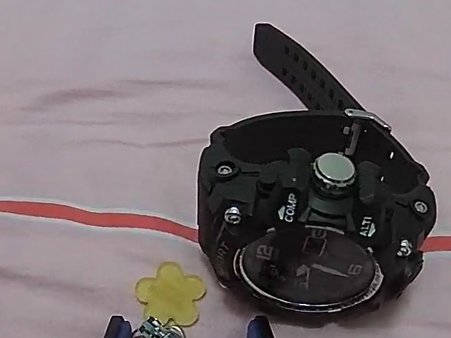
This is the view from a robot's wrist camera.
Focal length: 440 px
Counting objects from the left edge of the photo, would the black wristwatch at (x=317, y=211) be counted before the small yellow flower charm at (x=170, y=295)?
no
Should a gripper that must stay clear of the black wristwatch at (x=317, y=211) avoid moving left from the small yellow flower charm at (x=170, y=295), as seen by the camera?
no
